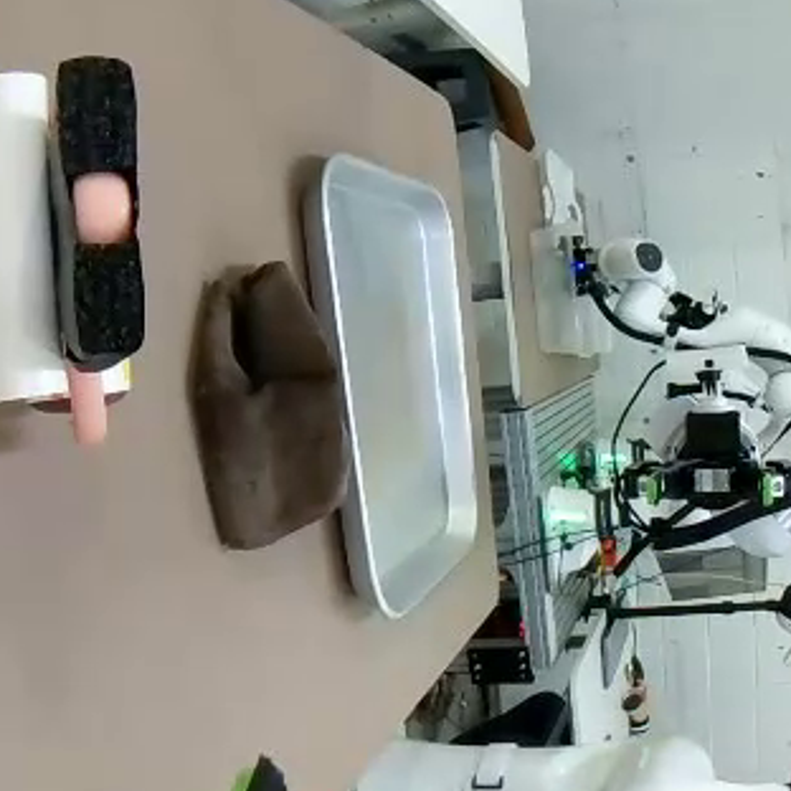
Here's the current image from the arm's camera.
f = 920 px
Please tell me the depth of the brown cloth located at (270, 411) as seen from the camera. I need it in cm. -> 53.8 cm
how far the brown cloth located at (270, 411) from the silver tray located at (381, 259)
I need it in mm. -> 292 mm
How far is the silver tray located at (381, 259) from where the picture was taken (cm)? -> 78.5 cm
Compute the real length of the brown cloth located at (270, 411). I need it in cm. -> 15.9 cm
